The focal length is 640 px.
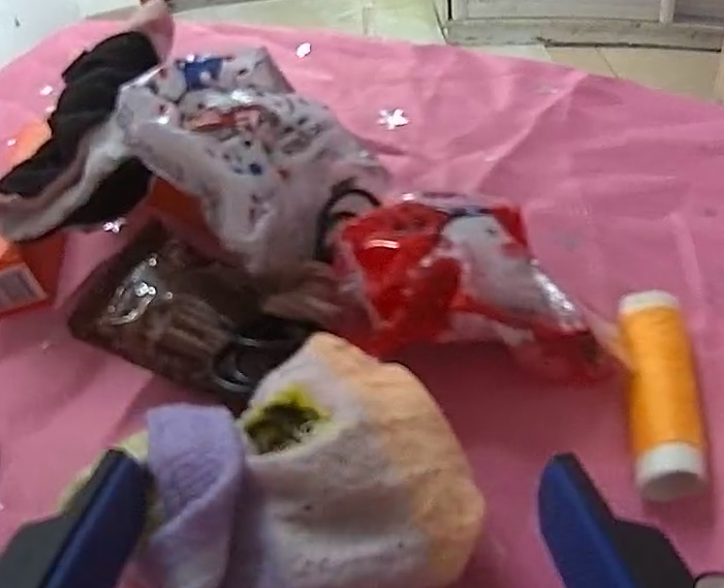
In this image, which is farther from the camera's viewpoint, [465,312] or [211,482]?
[465,312]

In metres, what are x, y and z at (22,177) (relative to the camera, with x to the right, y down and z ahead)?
(-0.105, -0.037, 0.175)

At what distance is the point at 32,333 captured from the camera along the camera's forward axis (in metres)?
0.188

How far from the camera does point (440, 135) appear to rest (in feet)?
0.792

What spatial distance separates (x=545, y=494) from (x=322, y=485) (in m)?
0.041

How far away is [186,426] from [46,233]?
97 millimetres

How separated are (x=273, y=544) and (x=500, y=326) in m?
0.072

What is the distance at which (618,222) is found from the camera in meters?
0.201

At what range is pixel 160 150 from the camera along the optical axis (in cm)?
16.3

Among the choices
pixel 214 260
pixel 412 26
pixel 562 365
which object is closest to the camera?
pixel 562 365

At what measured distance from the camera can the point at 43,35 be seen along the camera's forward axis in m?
2.104

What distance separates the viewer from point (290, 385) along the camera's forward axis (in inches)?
5.04

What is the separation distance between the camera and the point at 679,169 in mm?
218

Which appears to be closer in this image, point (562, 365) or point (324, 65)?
point (562, 365)

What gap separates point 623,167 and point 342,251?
12.4 centimetres

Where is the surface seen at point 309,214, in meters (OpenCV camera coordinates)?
(-0.014, -0.021, 0.168)

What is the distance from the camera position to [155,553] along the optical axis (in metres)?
0.109

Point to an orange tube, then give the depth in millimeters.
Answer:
(666, 380), 143 millimeters
